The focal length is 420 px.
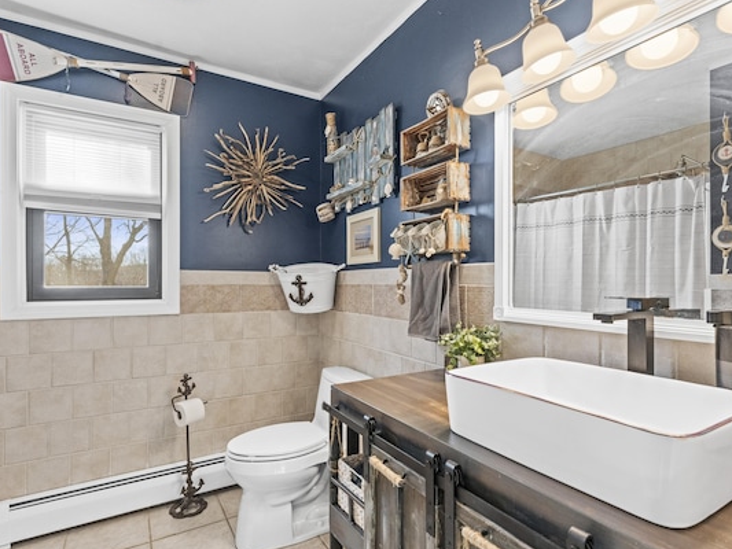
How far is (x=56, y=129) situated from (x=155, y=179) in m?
0.52

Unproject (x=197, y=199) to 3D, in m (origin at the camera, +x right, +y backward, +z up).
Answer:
(-1.04, -2.59, 0.46)

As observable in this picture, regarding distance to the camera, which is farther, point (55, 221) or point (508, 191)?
point (55, 221)

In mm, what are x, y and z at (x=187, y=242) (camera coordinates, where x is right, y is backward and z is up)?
(-1086, -2550, 195)

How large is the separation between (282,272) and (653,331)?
80.5 inches

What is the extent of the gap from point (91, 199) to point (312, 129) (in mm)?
1452

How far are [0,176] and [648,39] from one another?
275 centimetres

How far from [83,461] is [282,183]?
1974mm

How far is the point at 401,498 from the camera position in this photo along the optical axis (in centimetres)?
113

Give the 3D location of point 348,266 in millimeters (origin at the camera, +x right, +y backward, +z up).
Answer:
(-115, -2656, 47)

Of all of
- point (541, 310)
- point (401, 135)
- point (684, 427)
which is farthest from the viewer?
point (401, 135)

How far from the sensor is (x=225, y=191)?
8.75 feet

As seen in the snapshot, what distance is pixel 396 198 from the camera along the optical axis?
221 centimetres

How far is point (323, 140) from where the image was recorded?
2.98m

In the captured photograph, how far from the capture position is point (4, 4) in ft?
6.71

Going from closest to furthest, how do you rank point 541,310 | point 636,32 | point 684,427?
point 684,427 < point 636,32 < point 541,310

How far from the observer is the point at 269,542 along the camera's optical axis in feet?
6.54

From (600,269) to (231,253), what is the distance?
211cm

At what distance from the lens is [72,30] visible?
88.2 inches

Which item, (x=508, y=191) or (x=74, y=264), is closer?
(x=508, y=191)

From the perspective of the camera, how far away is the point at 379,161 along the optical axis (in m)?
2.24

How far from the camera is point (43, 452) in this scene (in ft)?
7.10

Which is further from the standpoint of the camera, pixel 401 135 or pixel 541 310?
pixel 401 135
